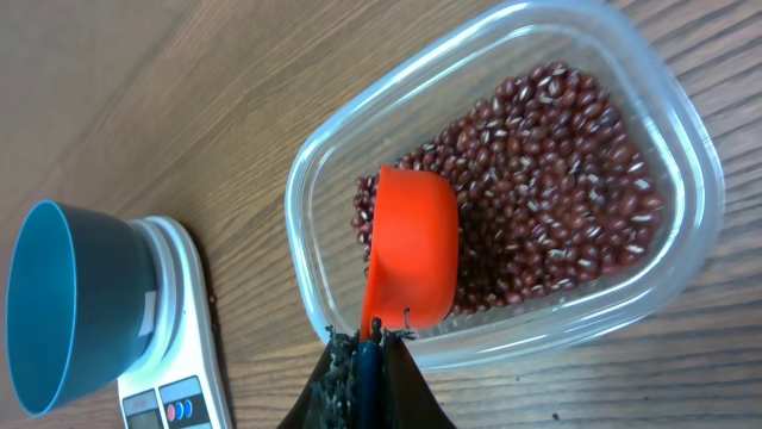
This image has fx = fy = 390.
The gripper tips — how far from the orange scoop in millimeters?
Answer:
33 millimeters
The gripper tips — how far from the bowl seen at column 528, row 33 in millimeters?
Answer:
123 millimeters
